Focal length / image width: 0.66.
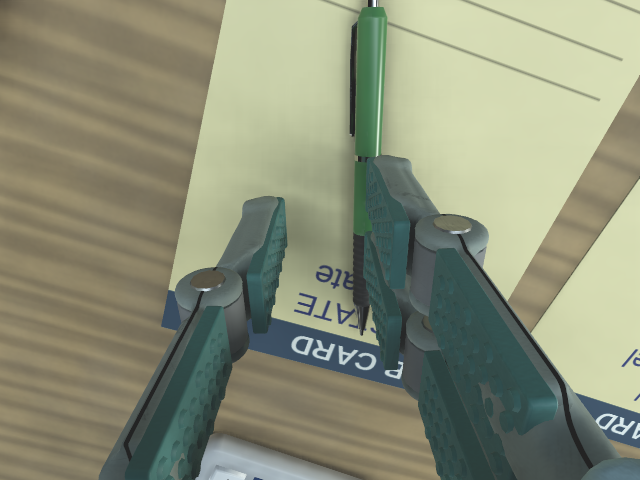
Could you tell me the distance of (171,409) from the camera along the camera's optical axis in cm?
6.7

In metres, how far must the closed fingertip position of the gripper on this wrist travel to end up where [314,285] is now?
0.065

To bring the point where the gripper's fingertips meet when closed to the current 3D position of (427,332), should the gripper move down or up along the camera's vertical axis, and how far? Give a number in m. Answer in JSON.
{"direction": "down", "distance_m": 0.019}

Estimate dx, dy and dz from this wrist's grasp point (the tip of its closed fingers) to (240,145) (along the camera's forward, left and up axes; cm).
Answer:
(3.7, 3.3, 3.9)

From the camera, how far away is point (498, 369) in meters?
0.058

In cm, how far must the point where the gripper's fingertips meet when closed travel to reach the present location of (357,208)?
4.3

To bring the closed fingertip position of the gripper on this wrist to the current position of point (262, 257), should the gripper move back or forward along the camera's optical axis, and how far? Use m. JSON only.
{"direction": "back", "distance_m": 0.023}

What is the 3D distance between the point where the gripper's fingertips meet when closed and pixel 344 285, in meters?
0.066

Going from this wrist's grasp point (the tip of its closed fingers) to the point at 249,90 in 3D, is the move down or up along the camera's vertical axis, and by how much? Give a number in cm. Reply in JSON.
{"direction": "up", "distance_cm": 5.7}

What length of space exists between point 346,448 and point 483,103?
188 millimetres

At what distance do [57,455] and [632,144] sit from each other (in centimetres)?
31.9

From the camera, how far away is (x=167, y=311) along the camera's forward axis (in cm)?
19.9

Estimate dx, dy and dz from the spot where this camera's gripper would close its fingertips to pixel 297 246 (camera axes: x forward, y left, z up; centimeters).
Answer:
(5.5, 1.1, -0.1)

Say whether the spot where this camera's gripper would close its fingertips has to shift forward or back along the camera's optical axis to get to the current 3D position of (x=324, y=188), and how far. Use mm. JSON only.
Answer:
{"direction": "forward", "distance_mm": 44}

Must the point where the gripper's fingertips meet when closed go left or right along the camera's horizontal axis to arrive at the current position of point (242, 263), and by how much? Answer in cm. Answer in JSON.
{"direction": "left", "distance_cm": 2.1}

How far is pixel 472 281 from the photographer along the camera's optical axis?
7.3cm

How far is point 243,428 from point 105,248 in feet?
0.389

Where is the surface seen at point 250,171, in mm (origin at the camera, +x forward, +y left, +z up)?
(172, 28, 27)

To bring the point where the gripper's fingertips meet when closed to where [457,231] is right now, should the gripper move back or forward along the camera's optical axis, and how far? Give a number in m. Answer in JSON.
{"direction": "back", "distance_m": 0.044}

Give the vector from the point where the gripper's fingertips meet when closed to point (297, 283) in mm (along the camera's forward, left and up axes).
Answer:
(62, 12, -18)
